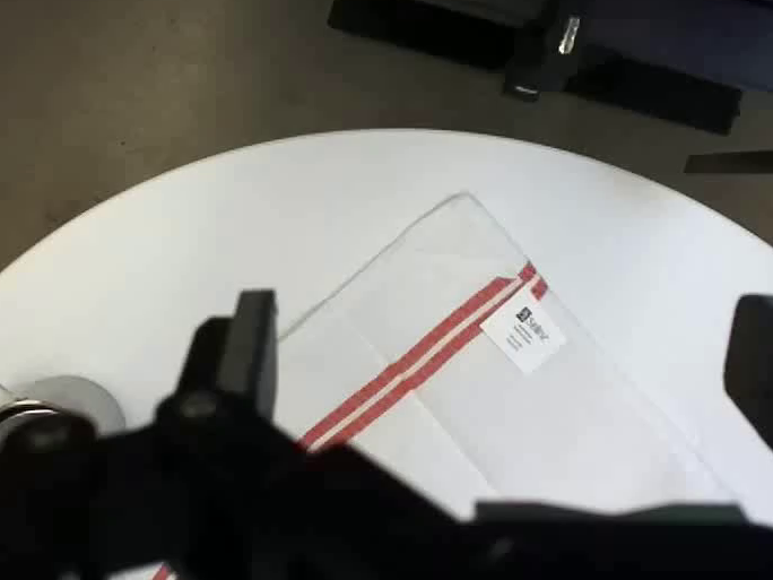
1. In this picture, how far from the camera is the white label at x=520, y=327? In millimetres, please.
608 millimetres
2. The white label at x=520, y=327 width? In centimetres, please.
5 centimetres
